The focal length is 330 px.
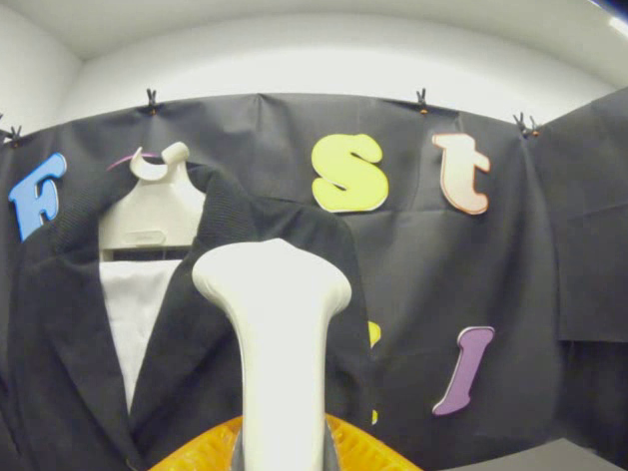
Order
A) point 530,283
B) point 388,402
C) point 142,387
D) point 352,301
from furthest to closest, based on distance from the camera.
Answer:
point 530,283, point 388,402, point 352,301, point 142,387

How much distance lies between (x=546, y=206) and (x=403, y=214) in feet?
1.623

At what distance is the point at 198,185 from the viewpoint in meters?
0.339

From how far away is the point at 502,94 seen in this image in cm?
96.2

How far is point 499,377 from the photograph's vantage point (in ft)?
2.498

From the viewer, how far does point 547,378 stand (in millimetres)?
698

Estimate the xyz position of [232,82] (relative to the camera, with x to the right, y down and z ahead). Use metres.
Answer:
(-0.234, -0.561, 0.894)

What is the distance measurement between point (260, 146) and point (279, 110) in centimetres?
14.7

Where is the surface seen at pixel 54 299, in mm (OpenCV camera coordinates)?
(-243, 56, 231)

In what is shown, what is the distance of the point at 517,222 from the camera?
83.9 cm

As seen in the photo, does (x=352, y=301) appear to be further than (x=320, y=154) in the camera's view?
No

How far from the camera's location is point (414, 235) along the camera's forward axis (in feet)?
2.542

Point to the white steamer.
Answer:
(281, 403)

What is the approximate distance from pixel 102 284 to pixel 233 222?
5.72 inches

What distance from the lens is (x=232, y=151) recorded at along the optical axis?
2.599 ft

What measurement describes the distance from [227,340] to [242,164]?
2.036ft

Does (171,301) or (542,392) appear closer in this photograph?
(171,301)

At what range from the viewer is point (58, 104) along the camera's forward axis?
3.063 ft

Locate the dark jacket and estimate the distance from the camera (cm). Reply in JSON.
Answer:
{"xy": [70, 353], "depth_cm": 21.8}
